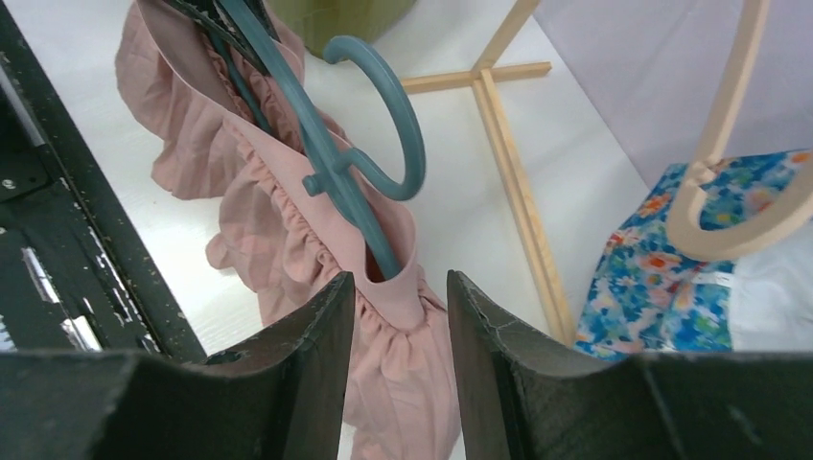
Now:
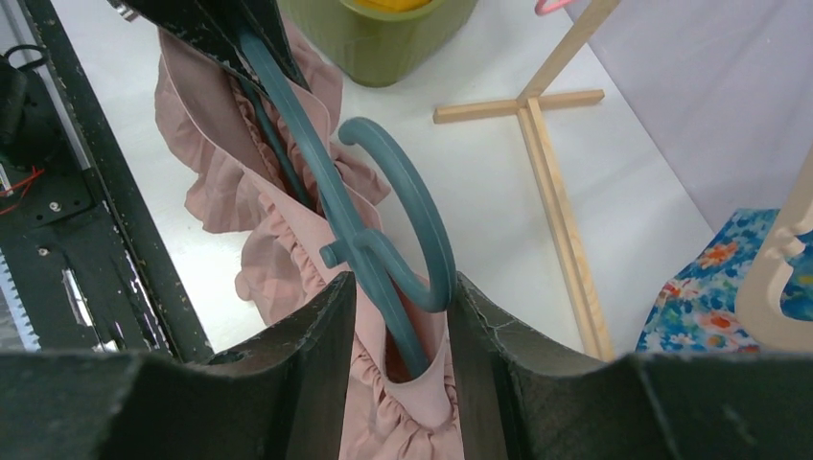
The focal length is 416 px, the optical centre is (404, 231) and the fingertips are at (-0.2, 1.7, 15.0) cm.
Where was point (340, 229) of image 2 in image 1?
[321, 159]
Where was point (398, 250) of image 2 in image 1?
[373, 160]
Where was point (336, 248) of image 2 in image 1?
[317, 178]
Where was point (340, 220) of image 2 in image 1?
[321, 151]
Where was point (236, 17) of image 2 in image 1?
out of view
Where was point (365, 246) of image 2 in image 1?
[344, 167]
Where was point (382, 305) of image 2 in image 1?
[361, 223]
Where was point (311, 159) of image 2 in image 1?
[291, 99]
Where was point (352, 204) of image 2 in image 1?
[330, 137]
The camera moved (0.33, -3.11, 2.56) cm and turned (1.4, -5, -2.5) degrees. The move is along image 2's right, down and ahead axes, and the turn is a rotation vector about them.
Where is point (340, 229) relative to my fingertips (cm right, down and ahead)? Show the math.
In image 1: (321, 159)
Lens distortion: small
With the camera's turn undone = (321, 159) rotated by (-1.4, 5, 2.5) degrees = (361, 168)
Shift in y = 168 - 229 = -61 px
Pixels from centre = 168 - 231 = -63 px
Depth = (focal length * move down - pixels from centre * move ahead) / shift = (416 * (-3.11) - (-63) * 2.56) / (-61) = (-1293.76 - (-161.28)) / (-61) = -1132.48 / (-61) = 18.6 cm
Right of the camera = (x - centre x) * depth / focal length = (340 - 404) * 18.6 / 416 = -2.9 cm
Down from the camera = (y - centre y) * depth / focal length = (229 - 231) * 18.6 / 416 = -0.1 cm
From the fingertips = (right, down, depth) - fingertips = (-2.9, -0.1, 18.6) - (-0.2, 1.7, 15.0) = (-2.7, -1.8, 3.6) cm
Would the fingertips close on that exact spot? no
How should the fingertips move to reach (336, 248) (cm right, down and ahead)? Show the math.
In image 1: (317, 178)
Lens distortion: small
With the camera's turn undone = (317, 178) rotated by (-1.4, 5, 2.5) degrees = (357, 186)
Shift in y = 186 - 248 = -62 px
Pixels from centre = 186 - 231 = -45 px
Depth = (focal length * move down - pixels from centre * move ahead) / shift = (416 * (-3.11) - (-45) * 2.56) / (-62) = (-1293.76 - (-115.2)) / (-62) = -1178.56 / (-62) = 19.0 cm
Right of the camera = (x - centre x) * depth / focal length = (336 - 404) * 19.0 / 416 = -3.1 cm
Down from the camera = (y - centre y) * depth / focal length = (248 - 231) * 19.0 / 416 = 0.8 cm
From the fingertips = (right, down, depth) - fingertips = (-3.1, 0.8, 19.0) - (-0.2, 1.7, 15.0) = (-2.9, -0.9, 4.0) cm
Would the fingertips close on that exact spot? no
